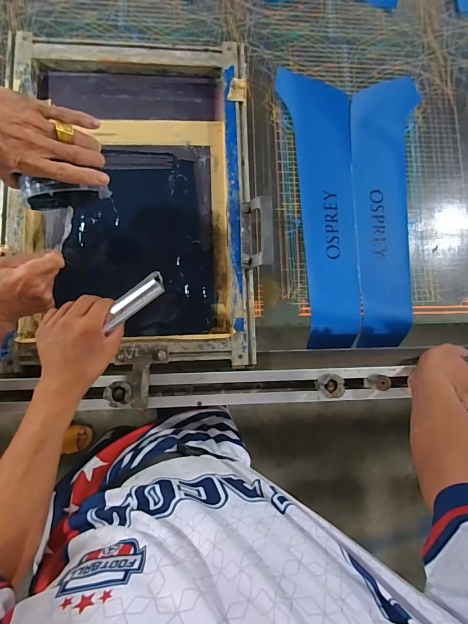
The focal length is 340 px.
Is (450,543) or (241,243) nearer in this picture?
(450,543)

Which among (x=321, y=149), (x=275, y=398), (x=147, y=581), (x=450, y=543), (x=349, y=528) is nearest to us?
(x=147, y=581)

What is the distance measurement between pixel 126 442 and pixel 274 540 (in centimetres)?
32.8

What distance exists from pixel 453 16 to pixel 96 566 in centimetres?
100.3

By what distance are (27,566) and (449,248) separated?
2.420ft

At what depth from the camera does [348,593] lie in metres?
0.204

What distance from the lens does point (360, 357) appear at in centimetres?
57.0

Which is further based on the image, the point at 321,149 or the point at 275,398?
the point at 321,149

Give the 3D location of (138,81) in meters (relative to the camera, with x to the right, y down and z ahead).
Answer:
(-0.163, -0.392, 0.585)

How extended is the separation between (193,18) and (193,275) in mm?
464

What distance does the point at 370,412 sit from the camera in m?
1.169

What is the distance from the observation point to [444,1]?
66.6cm

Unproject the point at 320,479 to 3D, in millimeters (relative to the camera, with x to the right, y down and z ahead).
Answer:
(315, 610, 1256)

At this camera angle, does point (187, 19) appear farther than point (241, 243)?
Yes

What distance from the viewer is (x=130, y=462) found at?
18.00 inches

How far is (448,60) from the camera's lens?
652 millimetres

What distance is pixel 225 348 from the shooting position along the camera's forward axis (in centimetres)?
52.9

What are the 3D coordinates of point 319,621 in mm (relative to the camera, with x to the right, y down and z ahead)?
(47, 169, 188)

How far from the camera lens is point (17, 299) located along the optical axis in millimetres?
423

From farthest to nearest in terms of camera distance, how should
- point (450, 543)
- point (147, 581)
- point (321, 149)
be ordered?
point (321, 149)
point (450, 543)
point (147, 581)

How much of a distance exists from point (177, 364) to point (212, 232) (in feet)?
0.736

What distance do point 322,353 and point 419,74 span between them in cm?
55.6

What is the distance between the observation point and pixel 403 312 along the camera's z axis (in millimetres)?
573
